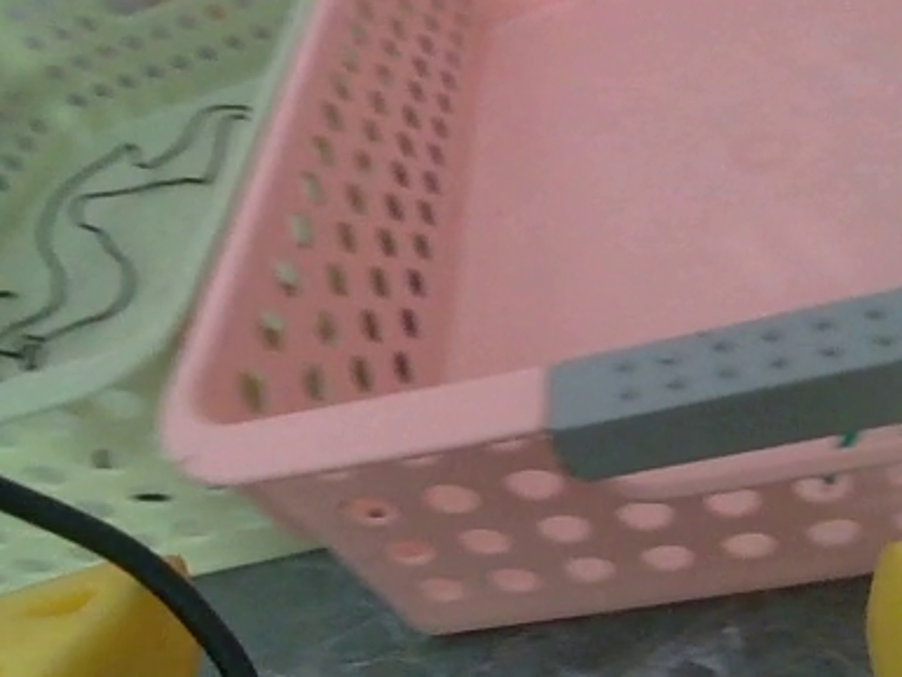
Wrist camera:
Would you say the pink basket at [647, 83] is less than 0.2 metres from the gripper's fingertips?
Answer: no
